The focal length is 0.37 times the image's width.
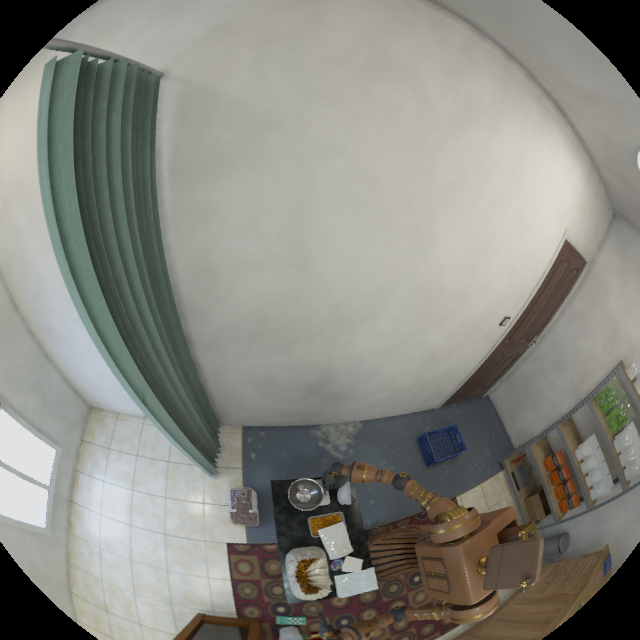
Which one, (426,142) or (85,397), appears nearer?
(426,142)

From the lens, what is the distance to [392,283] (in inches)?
37.65

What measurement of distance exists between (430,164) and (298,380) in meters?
1.252

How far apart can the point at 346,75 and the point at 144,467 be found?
97.07 inches

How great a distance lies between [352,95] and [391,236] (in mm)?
518

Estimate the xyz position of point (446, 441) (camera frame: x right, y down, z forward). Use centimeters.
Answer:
(123.3, 118.4, 184.3)

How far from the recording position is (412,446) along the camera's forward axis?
1.797m

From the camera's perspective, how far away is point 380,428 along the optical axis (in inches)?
75.16

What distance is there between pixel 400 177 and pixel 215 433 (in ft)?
6.170

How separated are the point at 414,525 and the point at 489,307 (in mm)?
1535

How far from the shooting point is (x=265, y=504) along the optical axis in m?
1.274

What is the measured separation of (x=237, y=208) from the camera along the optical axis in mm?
656

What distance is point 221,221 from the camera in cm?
67.3

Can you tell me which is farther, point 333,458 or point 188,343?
point 333,458

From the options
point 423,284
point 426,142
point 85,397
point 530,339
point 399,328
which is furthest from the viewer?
point 530,339

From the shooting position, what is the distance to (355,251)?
2.724 ft

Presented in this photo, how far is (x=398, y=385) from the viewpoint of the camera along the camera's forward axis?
159.6 centimetres

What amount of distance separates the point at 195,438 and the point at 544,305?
266.4cm

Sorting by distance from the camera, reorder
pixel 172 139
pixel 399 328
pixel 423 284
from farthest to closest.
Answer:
pixel 399 328 > pixel 423 284 > pixel 172 139

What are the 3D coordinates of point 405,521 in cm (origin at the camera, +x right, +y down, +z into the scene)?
(66.5, 156.8, 126.2)

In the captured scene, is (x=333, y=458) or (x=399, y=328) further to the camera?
(x=333, y=458)

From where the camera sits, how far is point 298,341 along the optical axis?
1.112 metres

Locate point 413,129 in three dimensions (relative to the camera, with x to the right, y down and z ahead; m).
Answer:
(0.299, -0.609, 0.533)
